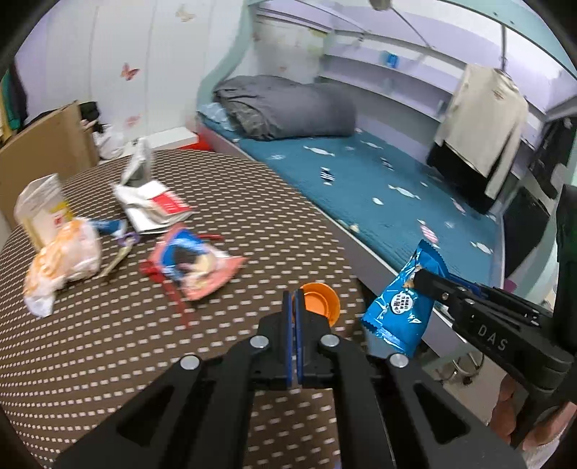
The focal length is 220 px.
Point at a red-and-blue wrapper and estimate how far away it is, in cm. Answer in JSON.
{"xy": [195, 267], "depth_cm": 17.3}
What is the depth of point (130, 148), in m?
1.000
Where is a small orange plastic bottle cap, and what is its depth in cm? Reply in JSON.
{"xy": [323, 301], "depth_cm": 13.6}
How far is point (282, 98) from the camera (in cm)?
107.9
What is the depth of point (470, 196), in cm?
105.1
